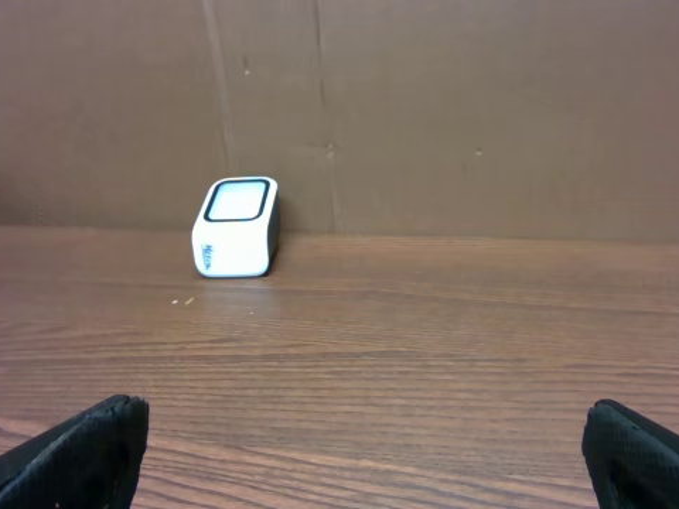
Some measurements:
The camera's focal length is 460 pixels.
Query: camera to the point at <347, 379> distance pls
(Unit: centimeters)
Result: approx. 37.9 cm
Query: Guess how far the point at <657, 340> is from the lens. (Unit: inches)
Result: approx. 15.4 in
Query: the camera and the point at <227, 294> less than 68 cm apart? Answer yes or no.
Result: yes
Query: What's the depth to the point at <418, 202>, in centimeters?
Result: approx. 61.2 cm
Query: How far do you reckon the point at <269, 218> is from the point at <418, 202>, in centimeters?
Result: approx. 20.0 cm
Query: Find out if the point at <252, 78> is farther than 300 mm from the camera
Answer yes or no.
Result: yes
